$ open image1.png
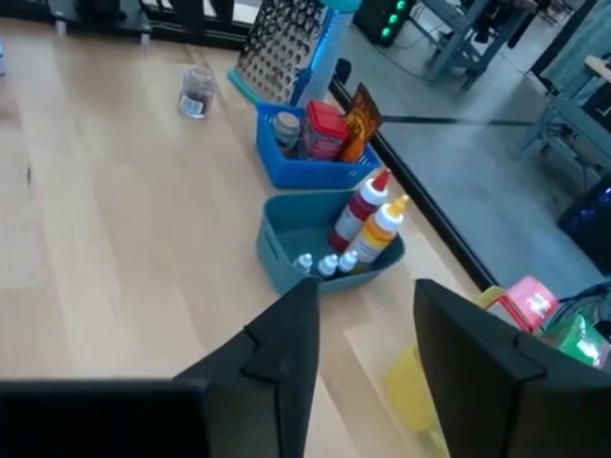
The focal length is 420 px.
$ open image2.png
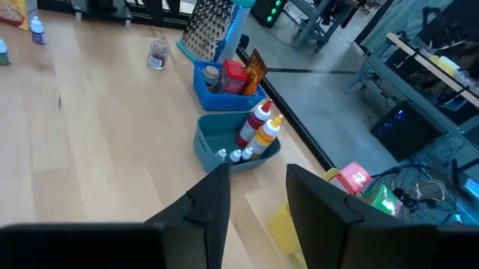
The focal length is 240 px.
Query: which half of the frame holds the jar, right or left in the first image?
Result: Left.
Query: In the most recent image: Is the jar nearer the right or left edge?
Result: Left.
